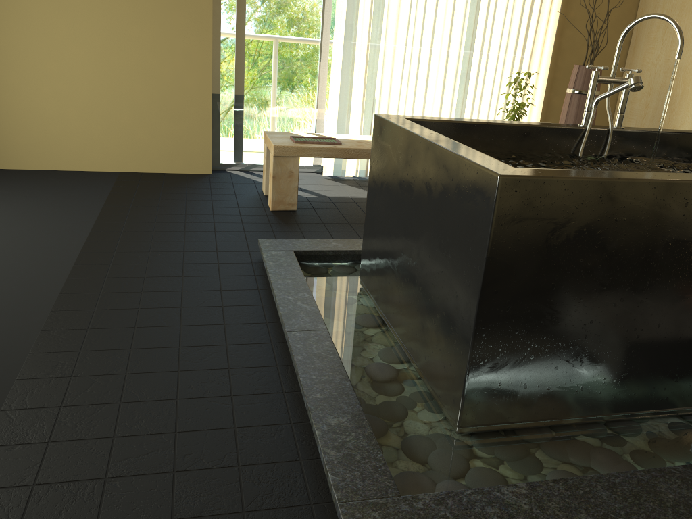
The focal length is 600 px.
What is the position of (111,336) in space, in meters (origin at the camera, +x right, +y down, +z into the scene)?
(-0.80, 0.29, 2.05)

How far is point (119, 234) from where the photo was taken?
302cm

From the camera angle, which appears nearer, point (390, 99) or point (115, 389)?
point (115, 389)

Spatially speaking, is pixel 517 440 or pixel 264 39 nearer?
pixel 517 440

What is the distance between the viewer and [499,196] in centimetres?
142

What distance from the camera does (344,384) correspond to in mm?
1732

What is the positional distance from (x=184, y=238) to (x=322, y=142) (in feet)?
3.57

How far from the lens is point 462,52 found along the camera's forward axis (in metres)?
4.49

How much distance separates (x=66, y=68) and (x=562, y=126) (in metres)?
3.19

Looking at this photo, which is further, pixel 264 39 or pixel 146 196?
pixel 264 39

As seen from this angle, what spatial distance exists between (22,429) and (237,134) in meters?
3.26

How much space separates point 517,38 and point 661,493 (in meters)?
3.88

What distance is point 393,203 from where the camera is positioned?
7.04ft

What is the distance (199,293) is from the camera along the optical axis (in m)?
2.43

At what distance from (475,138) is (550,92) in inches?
110

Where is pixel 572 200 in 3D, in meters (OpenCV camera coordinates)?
(0.55, -0.12, 1.47)

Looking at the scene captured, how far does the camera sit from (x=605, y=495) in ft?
4.53

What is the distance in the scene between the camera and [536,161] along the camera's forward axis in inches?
90.0

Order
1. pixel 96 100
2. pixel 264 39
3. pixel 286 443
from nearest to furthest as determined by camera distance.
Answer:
pixel 286 443 → pixel 96 100 → pixel 264 39

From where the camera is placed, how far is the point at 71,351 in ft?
6.36

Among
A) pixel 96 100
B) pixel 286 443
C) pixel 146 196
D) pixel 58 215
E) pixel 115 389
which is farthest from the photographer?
pixel 96 100

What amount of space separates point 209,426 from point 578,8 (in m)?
4.39

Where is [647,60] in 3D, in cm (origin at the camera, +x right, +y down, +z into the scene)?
(234, -147, 465)
